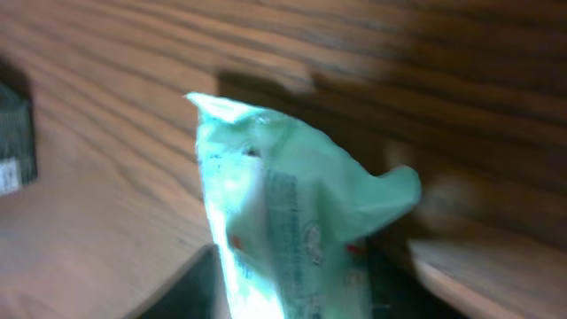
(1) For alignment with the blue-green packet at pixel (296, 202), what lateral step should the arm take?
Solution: Right by 0.4 cm
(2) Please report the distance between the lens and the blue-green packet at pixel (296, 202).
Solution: Approximately 7.9 cm
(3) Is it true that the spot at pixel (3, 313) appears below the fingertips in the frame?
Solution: Yes
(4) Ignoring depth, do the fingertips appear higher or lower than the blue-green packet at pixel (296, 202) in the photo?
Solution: Lower
